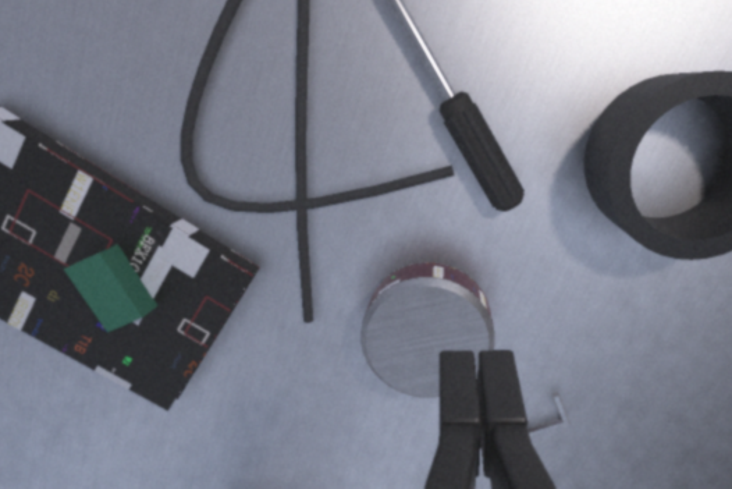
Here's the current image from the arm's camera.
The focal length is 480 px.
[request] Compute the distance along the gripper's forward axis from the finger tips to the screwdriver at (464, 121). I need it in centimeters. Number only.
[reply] 17.8
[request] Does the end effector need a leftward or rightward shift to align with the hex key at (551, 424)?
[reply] right
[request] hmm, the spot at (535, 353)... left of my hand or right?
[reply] right
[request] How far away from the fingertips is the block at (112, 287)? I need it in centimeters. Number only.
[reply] 27.1
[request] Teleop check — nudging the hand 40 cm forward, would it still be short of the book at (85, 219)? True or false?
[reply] False
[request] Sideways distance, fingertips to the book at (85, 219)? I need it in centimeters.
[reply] left: 23.1
